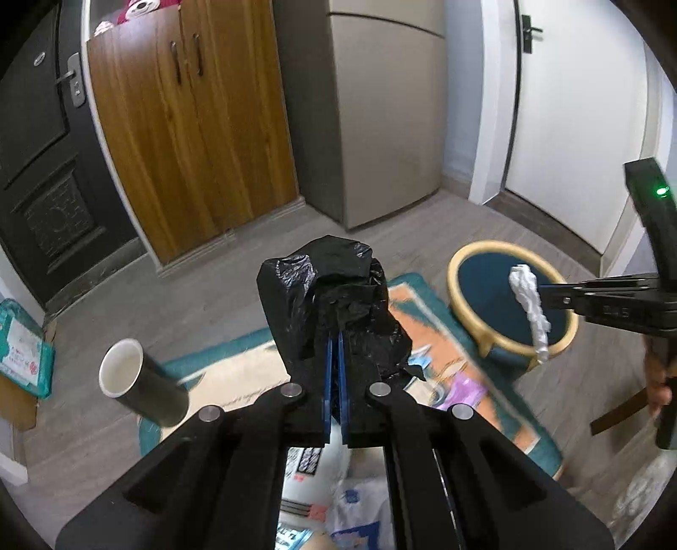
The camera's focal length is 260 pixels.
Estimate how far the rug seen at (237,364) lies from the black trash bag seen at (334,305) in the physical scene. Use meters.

0.250 m

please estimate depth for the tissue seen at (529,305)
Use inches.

6.9 in

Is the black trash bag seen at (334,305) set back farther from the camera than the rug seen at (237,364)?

no

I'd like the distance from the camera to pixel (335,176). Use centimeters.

81.1 cm

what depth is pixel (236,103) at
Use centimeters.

63.1 cm

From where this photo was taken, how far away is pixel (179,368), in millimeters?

330 mm

